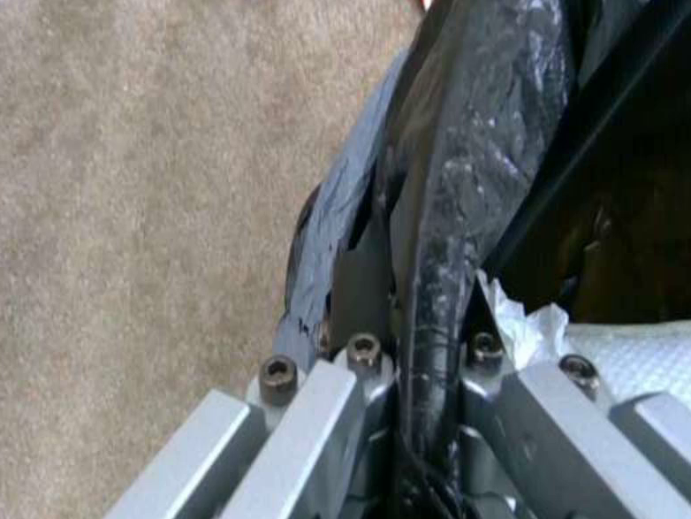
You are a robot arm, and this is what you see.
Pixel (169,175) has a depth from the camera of 0.328 m.
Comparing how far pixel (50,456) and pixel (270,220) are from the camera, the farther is pixel (270,220).
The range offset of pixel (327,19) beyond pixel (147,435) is 0.102 m.
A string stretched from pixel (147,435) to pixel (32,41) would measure 0.216 m.
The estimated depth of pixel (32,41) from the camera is 0.291 m.
